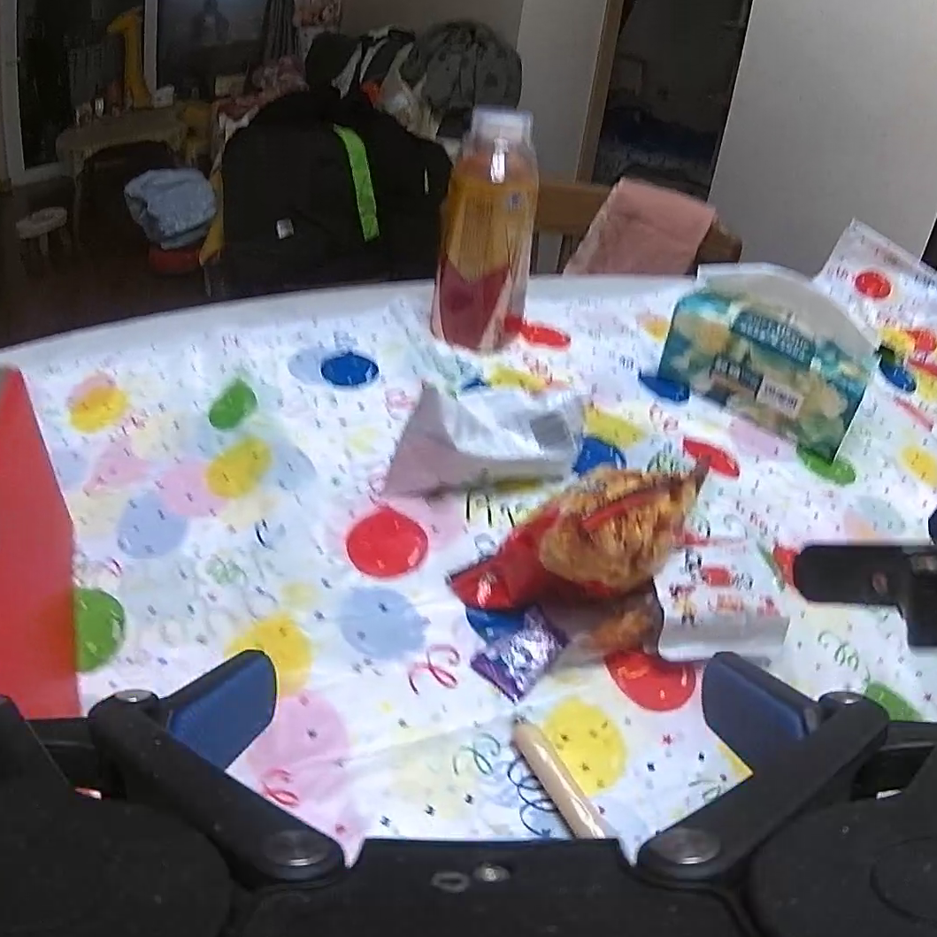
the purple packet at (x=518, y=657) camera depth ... 286 mm
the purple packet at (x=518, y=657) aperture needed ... 25 mm
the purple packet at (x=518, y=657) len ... 38 mm
